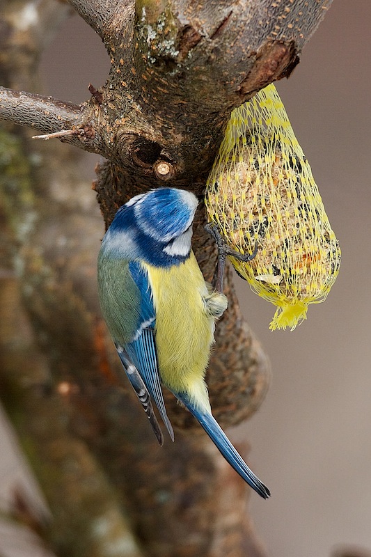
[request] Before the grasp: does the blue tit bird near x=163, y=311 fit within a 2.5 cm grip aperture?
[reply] no
